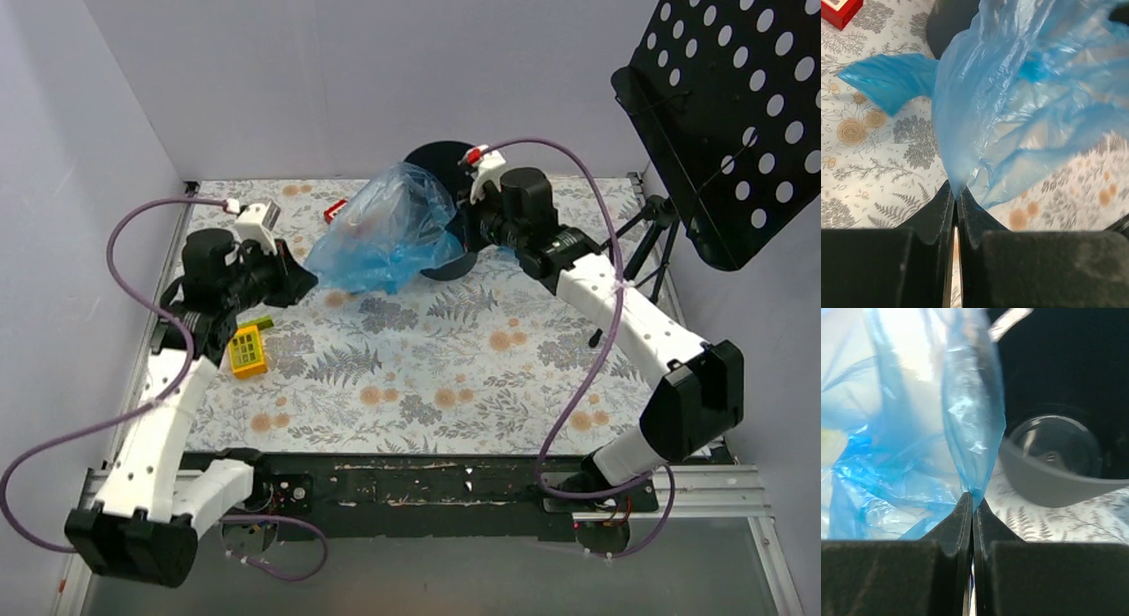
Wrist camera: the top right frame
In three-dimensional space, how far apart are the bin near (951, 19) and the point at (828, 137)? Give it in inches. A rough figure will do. 10in
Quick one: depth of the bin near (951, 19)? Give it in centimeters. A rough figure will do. 36cm
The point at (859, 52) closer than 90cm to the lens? Yes
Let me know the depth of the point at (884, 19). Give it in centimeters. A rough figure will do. 41cm
